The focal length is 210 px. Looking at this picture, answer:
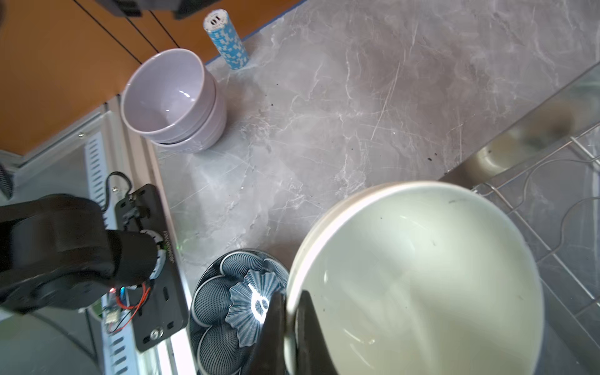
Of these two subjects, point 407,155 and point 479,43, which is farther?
point 479,43

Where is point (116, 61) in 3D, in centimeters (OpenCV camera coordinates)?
(-30.4, -19.6, 36.1)

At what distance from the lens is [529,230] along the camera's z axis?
21.4 centimetres

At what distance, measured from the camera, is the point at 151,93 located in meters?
0.281

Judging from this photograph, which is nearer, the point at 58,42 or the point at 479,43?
the point at 479,43

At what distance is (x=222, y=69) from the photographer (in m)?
0.366

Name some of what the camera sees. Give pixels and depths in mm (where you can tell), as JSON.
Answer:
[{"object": "cream-white bowl", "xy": [416, 279]}, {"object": "dark blue-grey flower-rimmed bowl", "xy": [226, 307], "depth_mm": 230}]

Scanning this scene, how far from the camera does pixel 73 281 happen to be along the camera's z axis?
0.566 feet

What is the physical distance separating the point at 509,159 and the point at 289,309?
155 millimetres

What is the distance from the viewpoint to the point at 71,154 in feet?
1.264

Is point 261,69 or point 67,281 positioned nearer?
point 67,281

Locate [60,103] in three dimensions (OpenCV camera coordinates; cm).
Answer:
(-41.3, -13.2, 37.3)

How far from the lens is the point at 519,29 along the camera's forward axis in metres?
0.276

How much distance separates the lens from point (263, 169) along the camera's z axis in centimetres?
29.6

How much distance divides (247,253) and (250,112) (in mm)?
205

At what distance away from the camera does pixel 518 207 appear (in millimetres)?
221

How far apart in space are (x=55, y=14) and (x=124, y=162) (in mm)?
199

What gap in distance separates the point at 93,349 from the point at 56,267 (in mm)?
193
